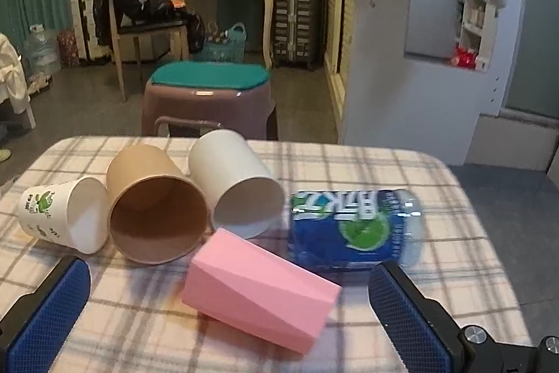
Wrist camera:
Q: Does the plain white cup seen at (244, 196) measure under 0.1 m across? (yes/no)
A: Yes
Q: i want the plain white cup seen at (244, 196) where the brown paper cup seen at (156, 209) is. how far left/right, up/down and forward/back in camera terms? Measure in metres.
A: 0.090 m to the left / 0.018 m down / 0.046 m forward
